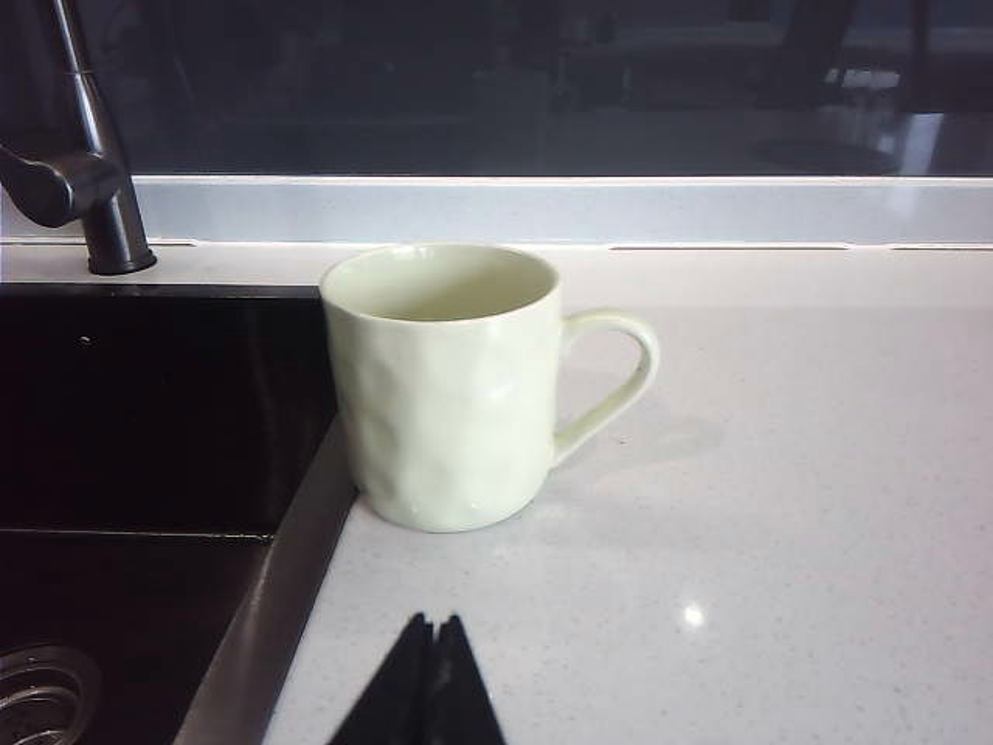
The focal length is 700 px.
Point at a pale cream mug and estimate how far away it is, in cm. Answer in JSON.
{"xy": [447, 387], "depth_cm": 24.4}
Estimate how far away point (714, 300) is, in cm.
48.7
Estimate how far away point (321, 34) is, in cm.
54.7
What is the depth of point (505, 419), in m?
0.26
